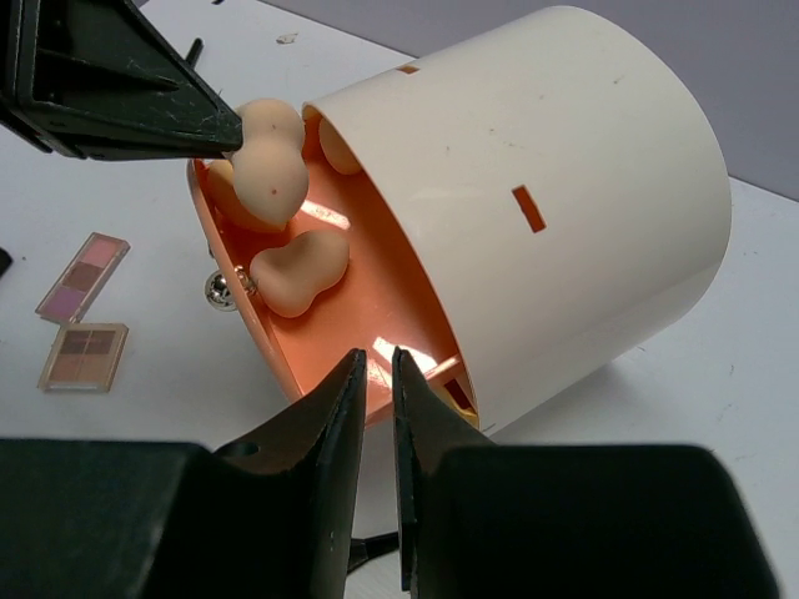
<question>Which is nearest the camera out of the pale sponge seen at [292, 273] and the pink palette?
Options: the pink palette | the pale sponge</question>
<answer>the pale sponge</answer>
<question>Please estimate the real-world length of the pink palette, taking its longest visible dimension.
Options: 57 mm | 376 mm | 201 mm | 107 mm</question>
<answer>107 mm</answer>
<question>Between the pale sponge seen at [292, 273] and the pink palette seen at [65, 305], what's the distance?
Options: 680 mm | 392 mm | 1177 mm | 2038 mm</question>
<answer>392 mm</answer>
